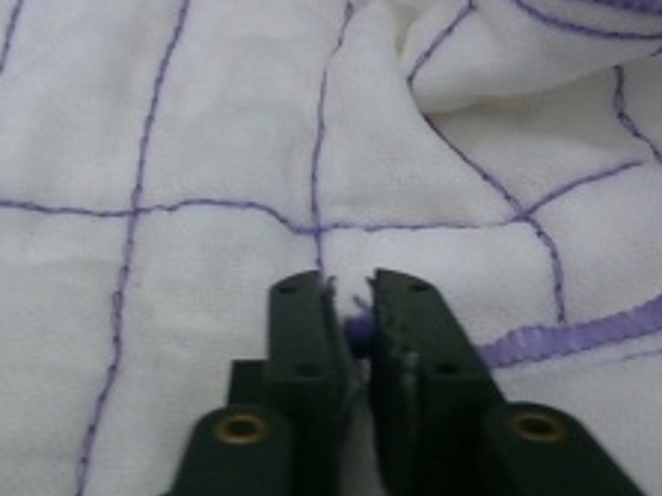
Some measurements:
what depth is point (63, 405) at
About 0.115 m.

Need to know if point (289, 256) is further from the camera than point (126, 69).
No.

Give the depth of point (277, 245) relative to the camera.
About 0.133 m.

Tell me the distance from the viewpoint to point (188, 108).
About 0.152 m.

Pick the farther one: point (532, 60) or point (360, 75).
Point (360, 75).

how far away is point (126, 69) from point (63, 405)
About 0.085 m.

